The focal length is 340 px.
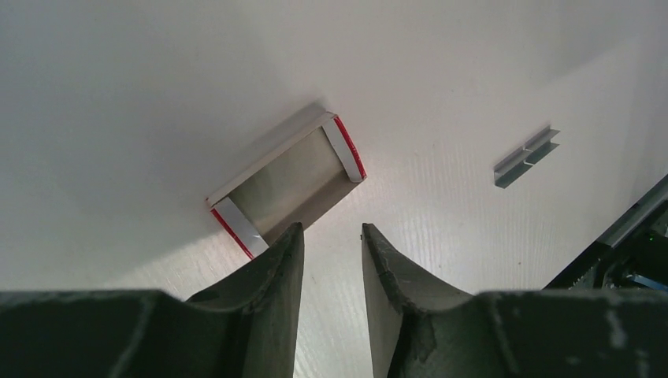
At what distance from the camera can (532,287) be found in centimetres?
35.0

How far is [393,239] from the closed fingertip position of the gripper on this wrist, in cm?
7.3

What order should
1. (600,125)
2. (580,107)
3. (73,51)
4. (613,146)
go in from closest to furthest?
(73,51)
(580,107)
(600,125)
(613,146)

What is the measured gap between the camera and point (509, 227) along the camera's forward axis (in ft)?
0.930

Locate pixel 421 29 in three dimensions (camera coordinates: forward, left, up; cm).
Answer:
(17.2, -4.3, 8.3)

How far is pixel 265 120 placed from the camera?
0.473ft

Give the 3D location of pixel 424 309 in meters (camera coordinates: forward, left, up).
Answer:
(0.053, -0.014, -0.019)

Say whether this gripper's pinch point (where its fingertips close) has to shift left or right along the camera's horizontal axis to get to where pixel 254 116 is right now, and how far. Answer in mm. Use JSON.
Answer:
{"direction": "left", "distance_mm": 32}

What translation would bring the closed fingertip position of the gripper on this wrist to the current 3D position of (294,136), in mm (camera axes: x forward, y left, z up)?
(4, 17, 42)

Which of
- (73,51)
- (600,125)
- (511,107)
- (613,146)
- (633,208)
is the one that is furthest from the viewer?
(633,208)

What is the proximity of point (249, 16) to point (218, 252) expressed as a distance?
9.9 centimetres

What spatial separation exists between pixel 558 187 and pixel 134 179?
0.335m

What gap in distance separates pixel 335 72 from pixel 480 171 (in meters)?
0.137

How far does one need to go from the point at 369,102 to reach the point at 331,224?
0.216 ft

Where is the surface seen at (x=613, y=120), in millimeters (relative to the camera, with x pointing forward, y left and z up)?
(328, -270, 69)

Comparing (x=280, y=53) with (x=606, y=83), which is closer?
(x=280, y=53)

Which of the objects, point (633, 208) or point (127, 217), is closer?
point (127, 217)

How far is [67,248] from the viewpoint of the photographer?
0.394 ft

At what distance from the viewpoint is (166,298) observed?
1.56 inches

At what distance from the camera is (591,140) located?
317 millimetres

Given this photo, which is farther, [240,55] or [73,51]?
[240,55]

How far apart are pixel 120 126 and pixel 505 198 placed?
0.257 meters

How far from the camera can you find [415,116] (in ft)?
0.619

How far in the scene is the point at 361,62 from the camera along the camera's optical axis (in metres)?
0.160

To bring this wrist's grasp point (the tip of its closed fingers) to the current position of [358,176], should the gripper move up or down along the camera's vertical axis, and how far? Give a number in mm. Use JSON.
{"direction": "up", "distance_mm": 25}

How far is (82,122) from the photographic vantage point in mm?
111

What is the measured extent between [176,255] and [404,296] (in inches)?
4.25
